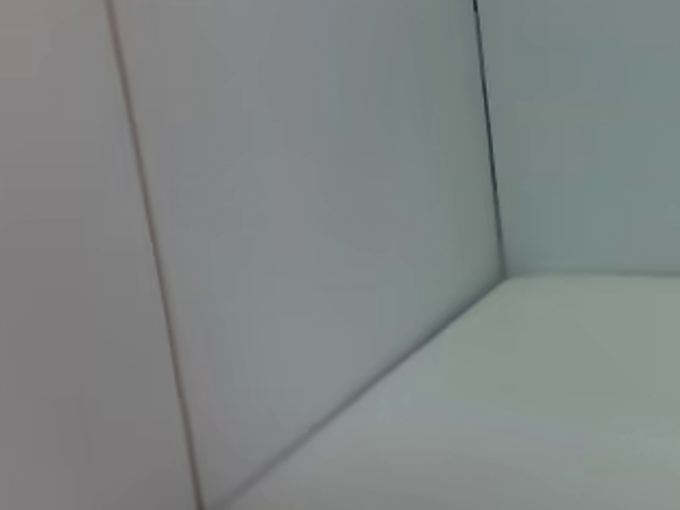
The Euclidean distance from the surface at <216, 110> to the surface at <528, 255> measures 38.8cm.
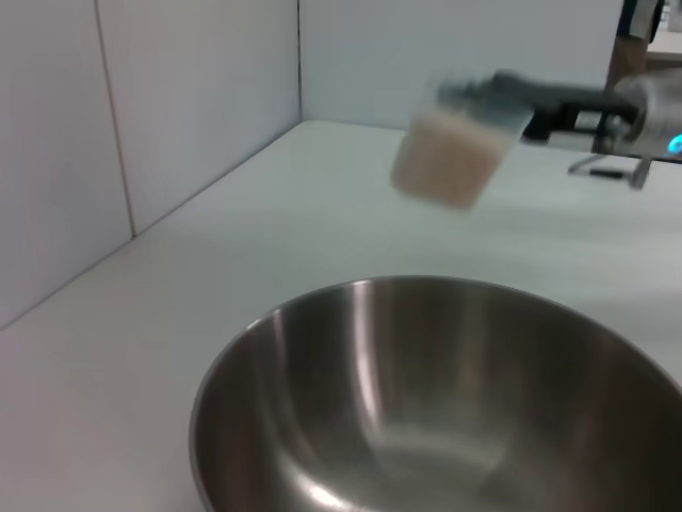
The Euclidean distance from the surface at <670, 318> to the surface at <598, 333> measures 20.5cm.
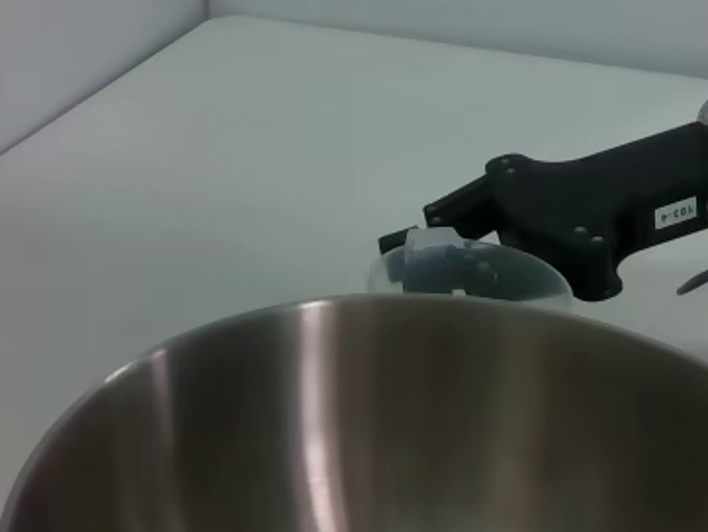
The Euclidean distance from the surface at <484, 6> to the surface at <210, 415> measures 59.5cm.
